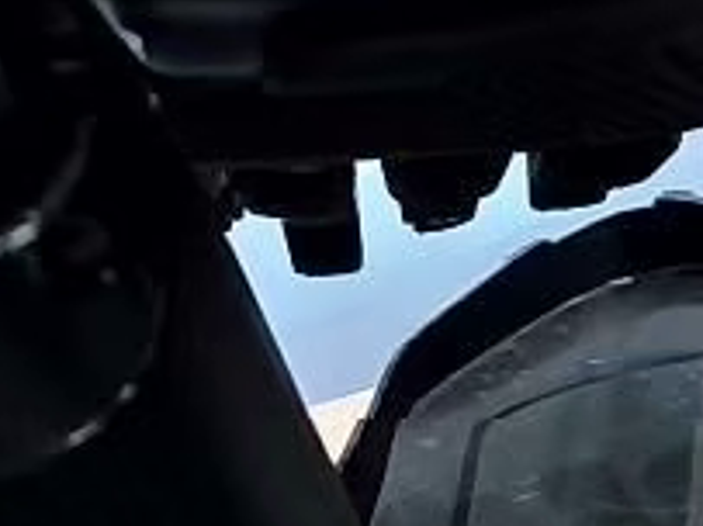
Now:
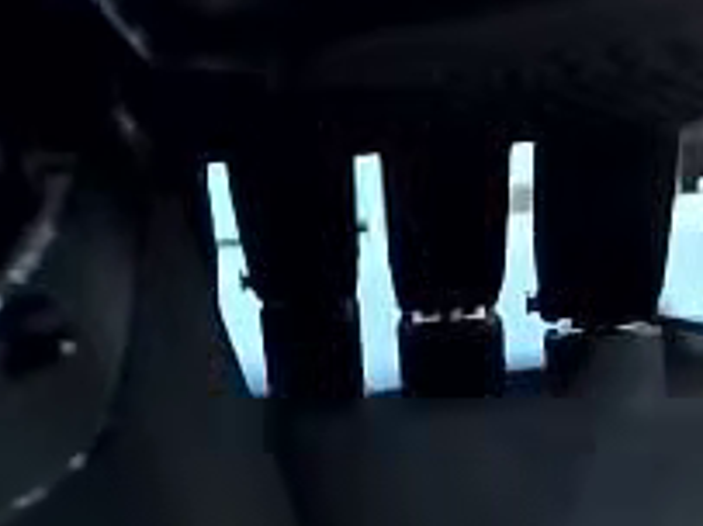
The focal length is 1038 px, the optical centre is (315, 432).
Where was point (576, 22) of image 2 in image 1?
on the gripper
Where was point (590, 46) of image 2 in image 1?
on the gripper
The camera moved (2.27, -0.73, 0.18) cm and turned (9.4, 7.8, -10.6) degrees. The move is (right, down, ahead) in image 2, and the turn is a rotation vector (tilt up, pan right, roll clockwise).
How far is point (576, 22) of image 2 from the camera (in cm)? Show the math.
In image 1: it moves with the camera, so can't triangulate
Depth by eye ≈ 6.6 cm
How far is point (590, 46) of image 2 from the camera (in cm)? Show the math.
In image 1: it moves with the camera, so can't triangulate
Depth by eye ≈ 6.9 cm
